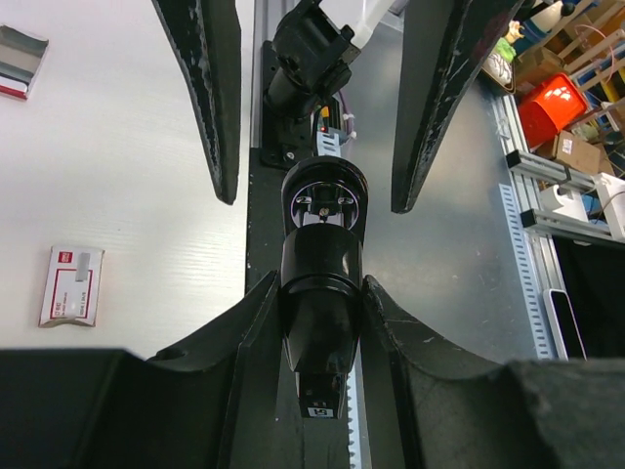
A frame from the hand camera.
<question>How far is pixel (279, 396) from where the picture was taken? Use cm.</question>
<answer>38.3 cm.</answer>
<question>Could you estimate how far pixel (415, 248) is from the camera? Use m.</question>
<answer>0.547 m.</answer>
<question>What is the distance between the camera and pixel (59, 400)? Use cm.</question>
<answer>3.1 cm.</answer>
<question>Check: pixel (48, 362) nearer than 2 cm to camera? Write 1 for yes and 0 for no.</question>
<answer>0</answer>
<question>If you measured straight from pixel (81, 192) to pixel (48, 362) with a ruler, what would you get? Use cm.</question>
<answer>38.6 cm.</answer>
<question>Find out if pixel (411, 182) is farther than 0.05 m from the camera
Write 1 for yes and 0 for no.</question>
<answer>1</answer>
